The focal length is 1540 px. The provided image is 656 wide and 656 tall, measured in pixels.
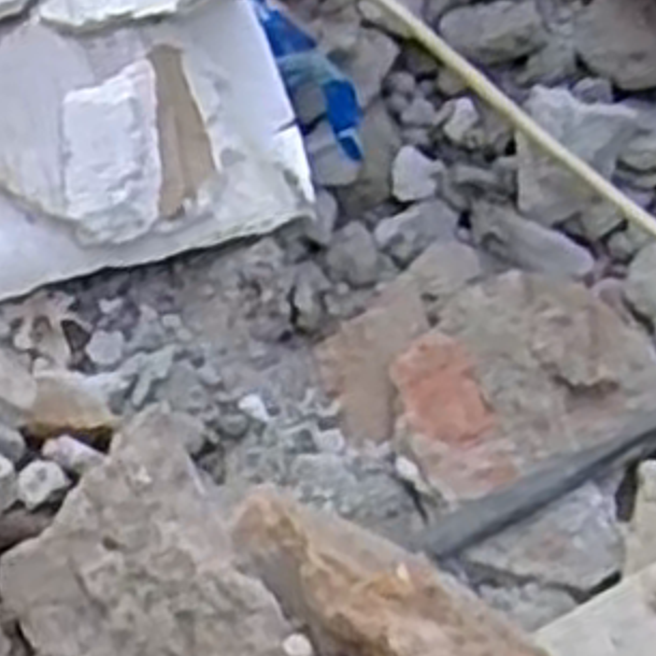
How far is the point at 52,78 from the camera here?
67.1cm

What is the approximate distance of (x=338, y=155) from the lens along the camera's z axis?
2.318ft

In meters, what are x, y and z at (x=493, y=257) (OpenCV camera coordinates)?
(0.077, -0.033, 0.721)

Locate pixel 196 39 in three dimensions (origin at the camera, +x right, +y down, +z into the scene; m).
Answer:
(-0.058, -0.127, 0.668)

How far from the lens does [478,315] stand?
691 mm

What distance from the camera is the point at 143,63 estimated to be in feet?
2.193

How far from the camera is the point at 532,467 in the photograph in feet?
2.133

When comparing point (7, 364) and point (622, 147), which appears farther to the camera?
point (622, 147)

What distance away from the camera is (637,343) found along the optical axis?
27.79 inches

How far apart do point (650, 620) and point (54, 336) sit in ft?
0.929

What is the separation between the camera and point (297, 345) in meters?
0.701

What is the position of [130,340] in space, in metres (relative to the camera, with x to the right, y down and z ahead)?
(-0.089, 0.006, 0.690)

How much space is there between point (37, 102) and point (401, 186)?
0.178m

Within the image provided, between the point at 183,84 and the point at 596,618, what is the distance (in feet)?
0.916

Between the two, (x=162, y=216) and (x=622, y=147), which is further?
(x=622, y=147)

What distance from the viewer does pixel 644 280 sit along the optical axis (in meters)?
0.721

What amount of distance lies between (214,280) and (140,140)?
2.87 inches

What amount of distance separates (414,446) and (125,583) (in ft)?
0.518

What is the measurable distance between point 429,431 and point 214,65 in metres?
0.184

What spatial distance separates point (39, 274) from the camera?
0.680m
